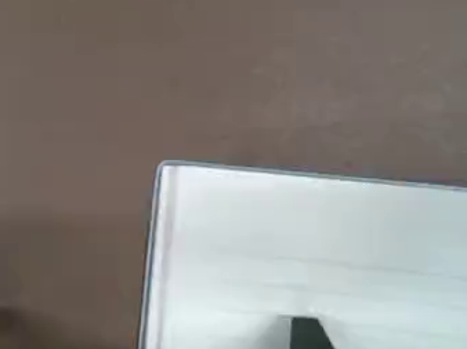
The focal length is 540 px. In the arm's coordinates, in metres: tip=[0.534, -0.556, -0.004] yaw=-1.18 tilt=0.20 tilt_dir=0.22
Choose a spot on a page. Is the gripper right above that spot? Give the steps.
Page: pixel (384, 254)
Spot straight below the gripper: (137, 324)
Gap right in the image ≈ 0.069 m
Gap up in the image ≈ 0.021 m
Image right, in the arm's axes = (cos(yaw), sin(yaw)) = (cos(-1.18), sin(-1.18)) = (0.381, -0.925)
Image up, in the arm's axes = (-sin(yaw), cos(yaw)) = (0.925, 0.381)
Move = gap right × image right + gap up × image up = 0.069 × (0.381, -0.925) + 0.021 × (0.925, 0.381) = (0.046, -0.056) m
Goal = tip + move = (0.534, -0.556) + (0.046, -0.056) = (0.580, -0.612) m
Length of the move = √(0.046² + (-0.056)²) = 0.072 m
Lined up (within 0.02 m)? 0.072 ≥ 0.02, so no
